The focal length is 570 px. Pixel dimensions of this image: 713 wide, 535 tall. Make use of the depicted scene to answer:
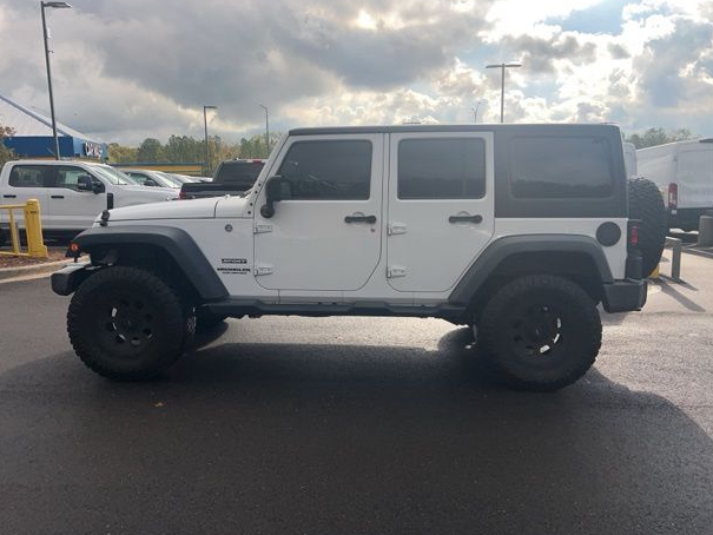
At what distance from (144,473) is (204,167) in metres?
50.8

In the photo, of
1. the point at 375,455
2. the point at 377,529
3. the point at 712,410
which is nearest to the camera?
the point at 377,529

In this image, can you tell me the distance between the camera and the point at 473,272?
14.1 ft

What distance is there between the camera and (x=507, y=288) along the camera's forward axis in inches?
171

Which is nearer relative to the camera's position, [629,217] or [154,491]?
[154,491]

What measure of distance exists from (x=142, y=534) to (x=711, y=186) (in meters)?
16.1

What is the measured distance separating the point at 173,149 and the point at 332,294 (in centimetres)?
7572

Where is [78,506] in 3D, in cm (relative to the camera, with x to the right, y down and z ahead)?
(-141, 121, 288)

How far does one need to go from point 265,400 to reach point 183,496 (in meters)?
1.33

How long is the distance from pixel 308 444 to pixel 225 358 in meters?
1.97

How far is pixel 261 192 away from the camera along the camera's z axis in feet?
14.6

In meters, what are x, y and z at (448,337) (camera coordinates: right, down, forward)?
(0.97, 0.74, 6.01)

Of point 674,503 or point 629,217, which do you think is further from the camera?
point 629,217

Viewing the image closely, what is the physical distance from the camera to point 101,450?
11.4ft

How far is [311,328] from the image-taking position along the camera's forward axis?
6.40 metres

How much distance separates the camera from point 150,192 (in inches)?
481

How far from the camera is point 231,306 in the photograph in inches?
179

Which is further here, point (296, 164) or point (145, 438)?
point (296, 164)

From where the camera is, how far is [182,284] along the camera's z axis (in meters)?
4.74

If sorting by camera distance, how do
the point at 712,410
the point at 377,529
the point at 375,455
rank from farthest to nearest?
the point at 712,410, the point at 375,455, the point at 377,529

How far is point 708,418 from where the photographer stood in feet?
12.8

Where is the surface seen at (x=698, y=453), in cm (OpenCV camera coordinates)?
(207, 112, 344)

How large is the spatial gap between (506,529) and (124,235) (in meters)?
3.41
